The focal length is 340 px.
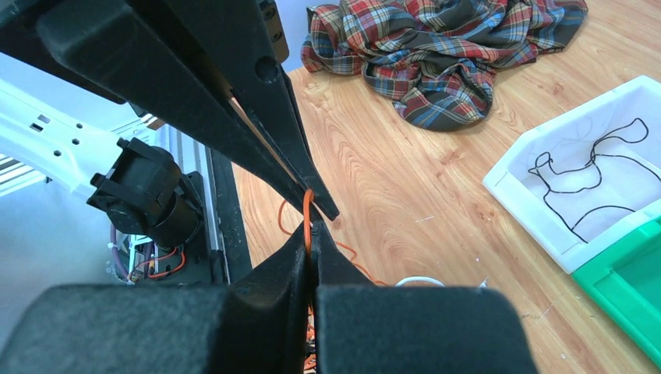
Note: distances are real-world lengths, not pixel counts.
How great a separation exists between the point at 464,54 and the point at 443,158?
0.485ft

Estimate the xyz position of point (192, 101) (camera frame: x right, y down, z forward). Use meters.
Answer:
(-0.042, -0.026, 0.103)

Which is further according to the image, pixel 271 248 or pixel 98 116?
pixel 98 116

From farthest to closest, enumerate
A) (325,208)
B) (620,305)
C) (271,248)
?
1. (271,248)
2. (620,305)
3. (325,208)

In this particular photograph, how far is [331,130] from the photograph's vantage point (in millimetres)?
511

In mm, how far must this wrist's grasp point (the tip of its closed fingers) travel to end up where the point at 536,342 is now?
269

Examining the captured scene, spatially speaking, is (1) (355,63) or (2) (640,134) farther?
(1) (355,63)

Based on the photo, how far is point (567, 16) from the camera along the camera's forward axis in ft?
1.606

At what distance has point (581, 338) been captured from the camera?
11.36 inches

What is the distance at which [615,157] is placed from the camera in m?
0.370

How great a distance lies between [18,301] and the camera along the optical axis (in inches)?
18.15

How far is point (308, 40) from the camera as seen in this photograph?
544mm

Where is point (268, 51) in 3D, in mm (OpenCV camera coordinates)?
(-19, -42, 106)

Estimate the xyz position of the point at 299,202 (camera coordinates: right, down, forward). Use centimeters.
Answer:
(-1.2, 0.8, 14.8)

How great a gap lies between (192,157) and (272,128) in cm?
47.1

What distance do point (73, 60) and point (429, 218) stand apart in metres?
0.365

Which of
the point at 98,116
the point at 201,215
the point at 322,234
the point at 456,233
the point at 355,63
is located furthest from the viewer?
the point at 98,116

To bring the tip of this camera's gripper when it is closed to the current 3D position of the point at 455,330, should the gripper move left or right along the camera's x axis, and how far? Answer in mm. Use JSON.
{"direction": "right", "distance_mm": 18}

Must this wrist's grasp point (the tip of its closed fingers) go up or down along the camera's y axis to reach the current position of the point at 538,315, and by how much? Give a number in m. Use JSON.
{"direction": "down", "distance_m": 0.101}

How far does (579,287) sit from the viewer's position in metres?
0.311

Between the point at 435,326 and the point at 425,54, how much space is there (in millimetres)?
490

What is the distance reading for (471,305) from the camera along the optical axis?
0.033m

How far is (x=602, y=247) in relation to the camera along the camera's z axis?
10.77 inches

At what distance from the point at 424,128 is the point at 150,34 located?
16.80 inches

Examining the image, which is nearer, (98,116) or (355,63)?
(355,63)

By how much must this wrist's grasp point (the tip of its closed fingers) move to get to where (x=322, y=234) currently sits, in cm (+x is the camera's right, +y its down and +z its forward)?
(0.4, -0.1, -2.6)

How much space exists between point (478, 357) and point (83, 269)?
1.882ft
